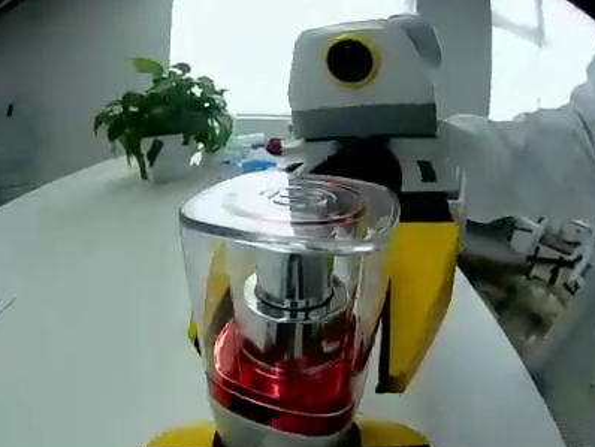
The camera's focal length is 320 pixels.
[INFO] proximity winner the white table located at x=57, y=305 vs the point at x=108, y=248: white table located at x=57, y=305
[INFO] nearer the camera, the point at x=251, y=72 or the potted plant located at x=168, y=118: potted plant located at x=168, y=118
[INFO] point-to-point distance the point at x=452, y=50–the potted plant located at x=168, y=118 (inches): 88.6
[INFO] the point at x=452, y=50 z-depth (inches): 77.7
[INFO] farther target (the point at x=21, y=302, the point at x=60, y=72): point at x=60, y=72
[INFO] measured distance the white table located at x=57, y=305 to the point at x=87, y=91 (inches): 103.0
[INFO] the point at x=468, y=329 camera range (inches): 10.9
